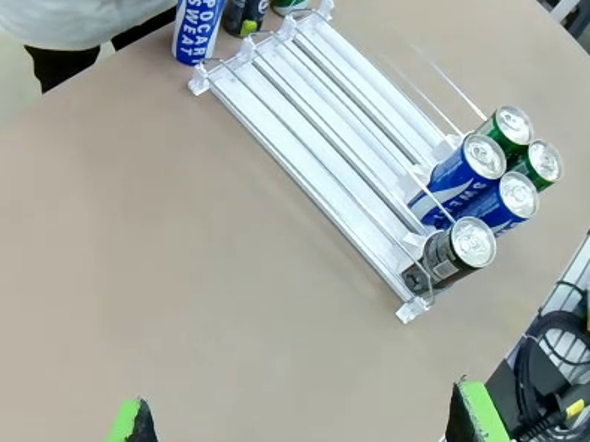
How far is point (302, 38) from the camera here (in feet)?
2.326

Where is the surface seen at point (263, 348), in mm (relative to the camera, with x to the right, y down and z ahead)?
(-31, 130, 542)

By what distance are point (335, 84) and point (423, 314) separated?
1.022 feet

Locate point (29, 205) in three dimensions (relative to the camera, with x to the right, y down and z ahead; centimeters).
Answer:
(-28.1, -2.0, 52.6)

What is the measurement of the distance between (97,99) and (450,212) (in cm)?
42.8

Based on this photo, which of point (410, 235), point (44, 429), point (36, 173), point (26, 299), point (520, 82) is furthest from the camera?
point (520, 82)

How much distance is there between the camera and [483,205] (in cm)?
55.4

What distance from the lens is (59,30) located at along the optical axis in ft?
2.590

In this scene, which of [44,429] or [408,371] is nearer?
[44,429]

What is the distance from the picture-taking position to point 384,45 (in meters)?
0.756

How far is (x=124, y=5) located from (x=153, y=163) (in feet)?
1.268

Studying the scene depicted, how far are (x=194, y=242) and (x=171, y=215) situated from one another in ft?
0.128

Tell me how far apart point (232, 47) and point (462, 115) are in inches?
13.24

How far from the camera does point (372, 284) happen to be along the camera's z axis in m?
0.605

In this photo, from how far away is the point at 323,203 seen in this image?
0.617m

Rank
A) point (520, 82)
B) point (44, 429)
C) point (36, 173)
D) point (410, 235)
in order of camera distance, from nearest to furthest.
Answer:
point (44, 429)
point (36, 173)
point (410, 235)
point (520, 82)

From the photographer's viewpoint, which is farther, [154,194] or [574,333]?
[574,333]

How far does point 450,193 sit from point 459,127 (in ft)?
0.663

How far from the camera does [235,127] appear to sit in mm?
629

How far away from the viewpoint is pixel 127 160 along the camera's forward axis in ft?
1.891

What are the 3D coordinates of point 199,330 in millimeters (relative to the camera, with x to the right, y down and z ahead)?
(-96, 110, 531)

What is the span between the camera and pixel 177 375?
508 millimetres

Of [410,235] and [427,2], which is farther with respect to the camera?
[427,2]
